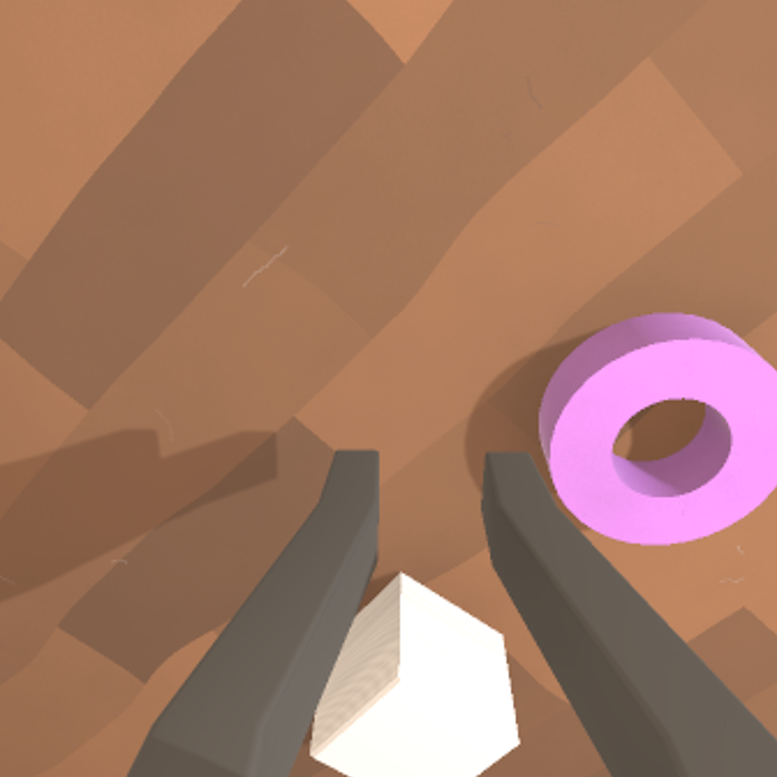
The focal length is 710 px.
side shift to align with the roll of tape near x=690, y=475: 0.08m right
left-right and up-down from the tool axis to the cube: 0.00m left, then 0.08m down
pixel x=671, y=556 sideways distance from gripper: 0.08m right
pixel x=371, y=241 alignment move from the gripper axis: 0.02m left, then 0.04m up
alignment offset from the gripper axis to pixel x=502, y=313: 0.02m right, then 0.02m up
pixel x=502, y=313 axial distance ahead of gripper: 0.05m
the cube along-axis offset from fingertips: 0.01m
